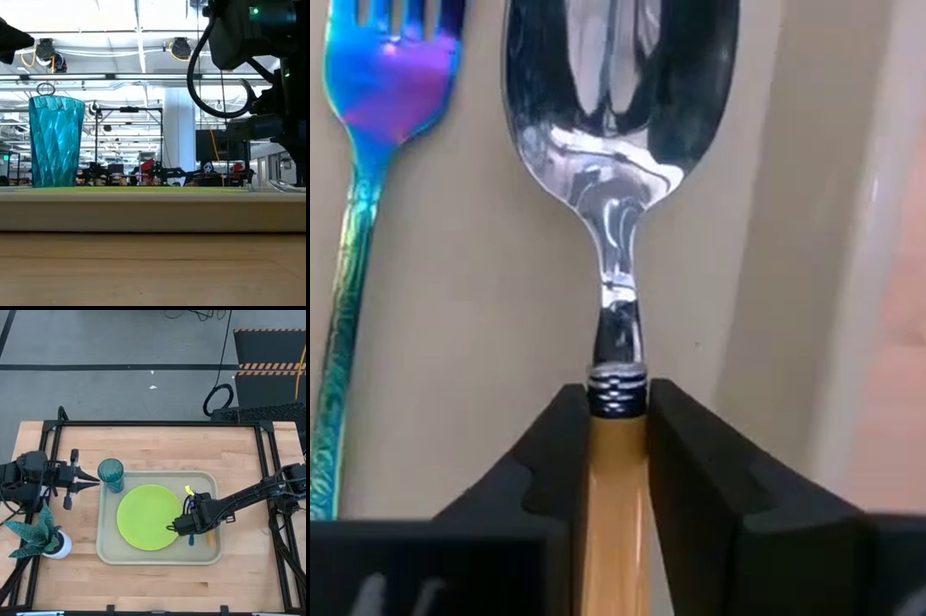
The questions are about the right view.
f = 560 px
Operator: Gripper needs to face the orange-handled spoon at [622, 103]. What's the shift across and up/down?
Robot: Right 0.1 inches, then up 2.2 inches
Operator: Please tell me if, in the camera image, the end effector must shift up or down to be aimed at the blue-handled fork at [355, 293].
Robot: Up
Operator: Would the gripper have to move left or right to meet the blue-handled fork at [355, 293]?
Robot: Left
